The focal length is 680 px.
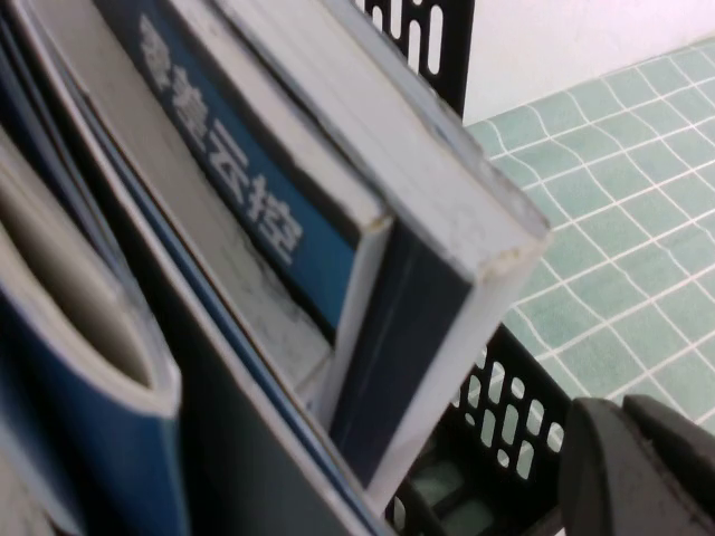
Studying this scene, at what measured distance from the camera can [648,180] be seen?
2.136 feet

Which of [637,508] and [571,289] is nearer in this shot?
[637,508]

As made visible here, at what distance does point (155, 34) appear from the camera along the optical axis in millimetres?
91

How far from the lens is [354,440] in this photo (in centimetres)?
10.5

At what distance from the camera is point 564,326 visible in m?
0.512

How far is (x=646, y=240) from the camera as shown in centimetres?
59.5

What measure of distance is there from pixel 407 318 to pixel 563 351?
44.3 cm

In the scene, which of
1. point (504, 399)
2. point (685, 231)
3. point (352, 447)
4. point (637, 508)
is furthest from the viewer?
point (685, 231)

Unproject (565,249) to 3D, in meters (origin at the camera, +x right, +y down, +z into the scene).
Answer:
(0.173, -0.022, 0.569)

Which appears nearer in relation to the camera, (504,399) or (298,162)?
(298,162)

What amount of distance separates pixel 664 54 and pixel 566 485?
2.648 ft

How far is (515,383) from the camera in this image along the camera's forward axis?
371 mm

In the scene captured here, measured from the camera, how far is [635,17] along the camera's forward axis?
66.4cm

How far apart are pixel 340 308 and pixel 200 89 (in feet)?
0.108

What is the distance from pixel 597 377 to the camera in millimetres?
486

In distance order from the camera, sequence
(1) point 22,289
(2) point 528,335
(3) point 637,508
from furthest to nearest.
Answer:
(2) point 528,335 → (3) point 637,508 → (1) point 22,289

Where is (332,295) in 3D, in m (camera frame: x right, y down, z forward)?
(-0.003, 0.002, 0.079)

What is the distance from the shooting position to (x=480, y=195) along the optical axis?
0.074 metres

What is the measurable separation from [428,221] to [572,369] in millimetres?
446

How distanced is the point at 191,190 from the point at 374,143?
1.21 inches

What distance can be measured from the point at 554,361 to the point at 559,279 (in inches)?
3.31

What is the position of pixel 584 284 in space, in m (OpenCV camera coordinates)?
(0.181, 0.006, 0.547)

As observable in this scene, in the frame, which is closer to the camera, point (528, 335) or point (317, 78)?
point (317, 78)
